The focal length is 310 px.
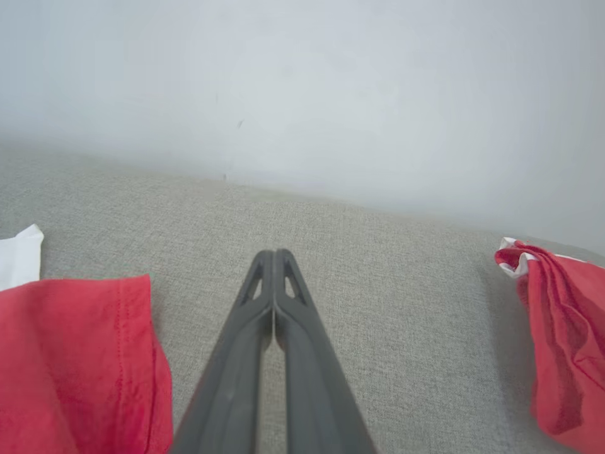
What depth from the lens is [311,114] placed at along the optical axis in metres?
0.41

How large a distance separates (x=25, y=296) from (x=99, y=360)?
50mm

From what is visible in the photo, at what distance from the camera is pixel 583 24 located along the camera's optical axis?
1.036ft

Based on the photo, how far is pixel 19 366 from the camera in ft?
0.38

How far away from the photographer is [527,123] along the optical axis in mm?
381

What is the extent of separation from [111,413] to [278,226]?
7.45 inches

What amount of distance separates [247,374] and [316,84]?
0.39m

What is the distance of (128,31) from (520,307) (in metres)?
0.52

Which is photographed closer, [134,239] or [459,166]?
[134,239]

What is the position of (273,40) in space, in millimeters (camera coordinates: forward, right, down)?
(367, -34, -215)

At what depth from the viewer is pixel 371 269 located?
0.841ft

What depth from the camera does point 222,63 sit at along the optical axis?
0.39m

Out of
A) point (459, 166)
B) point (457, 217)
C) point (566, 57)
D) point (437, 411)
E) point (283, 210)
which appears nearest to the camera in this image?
point (437, 411)

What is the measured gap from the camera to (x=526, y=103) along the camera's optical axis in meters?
0.37

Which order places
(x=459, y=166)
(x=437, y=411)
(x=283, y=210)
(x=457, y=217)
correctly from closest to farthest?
(x=437, y=411) → (x=283, y=210) → (x=459, y=166) → (x=457, y=217)

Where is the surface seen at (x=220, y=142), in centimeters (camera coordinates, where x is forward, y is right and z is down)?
(45.6, -12.0, -12.4)

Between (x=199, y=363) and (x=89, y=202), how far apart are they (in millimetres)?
202

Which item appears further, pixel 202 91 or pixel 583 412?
pixel 202 91

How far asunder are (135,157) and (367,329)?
0.46 meters

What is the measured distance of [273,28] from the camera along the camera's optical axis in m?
0.36

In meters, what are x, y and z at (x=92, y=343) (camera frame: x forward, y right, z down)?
(0.149, -0.111, 0.061)

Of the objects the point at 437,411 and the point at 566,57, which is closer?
the point at 437,411

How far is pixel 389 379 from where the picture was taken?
0.19m
